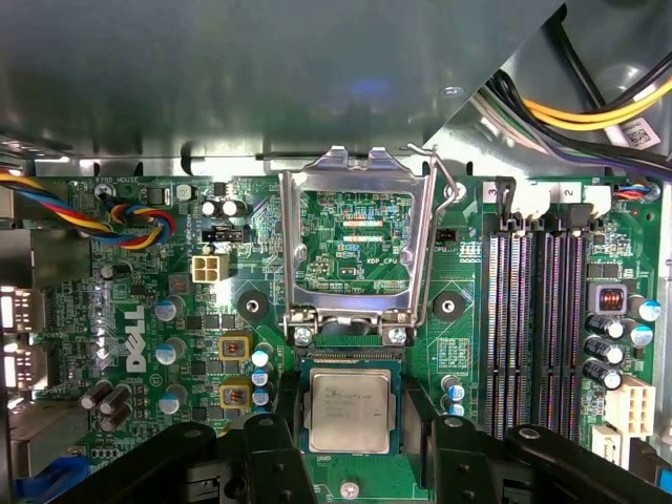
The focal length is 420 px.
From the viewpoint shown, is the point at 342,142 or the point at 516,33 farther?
the point at 342,142

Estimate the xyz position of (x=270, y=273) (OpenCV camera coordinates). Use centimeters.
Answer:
(-2.4, 0.5, 16.0)

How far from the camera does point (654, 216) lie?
15.6 centimetres

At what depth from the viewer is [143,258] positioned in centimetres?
16.0

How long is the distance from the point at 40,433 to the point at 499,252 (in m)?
0.172

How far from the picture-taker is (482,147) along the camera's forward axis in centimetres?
16.4

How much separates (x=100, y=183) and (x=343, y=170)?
9.8cm

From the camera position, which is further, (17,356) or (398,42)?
(17,356)

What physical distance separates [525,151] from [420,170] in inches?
1.68

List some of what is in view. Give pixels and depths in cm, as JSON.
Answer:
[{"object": "cpu", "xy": [351, 411], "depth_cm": 15.3}, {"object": "green motherboard", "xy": [137, 285], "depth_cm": 16.0}]

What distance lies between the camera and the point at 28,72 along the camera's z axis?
0.076 m

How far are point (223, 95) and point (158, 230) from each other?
0.047 meters

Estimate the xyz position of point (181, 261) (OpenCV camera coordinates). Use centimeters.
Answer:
(-5.9, 0.1, 16.0)

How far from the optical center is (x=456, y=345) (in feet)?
0.530

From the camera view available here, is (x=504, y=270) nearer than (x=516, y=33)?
No

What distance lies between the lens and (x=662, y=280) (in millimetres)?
160

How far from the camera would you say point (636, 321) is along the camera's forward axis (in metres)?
0.155

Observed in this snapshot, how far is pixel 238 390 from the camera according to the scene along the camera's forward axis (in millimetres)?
156
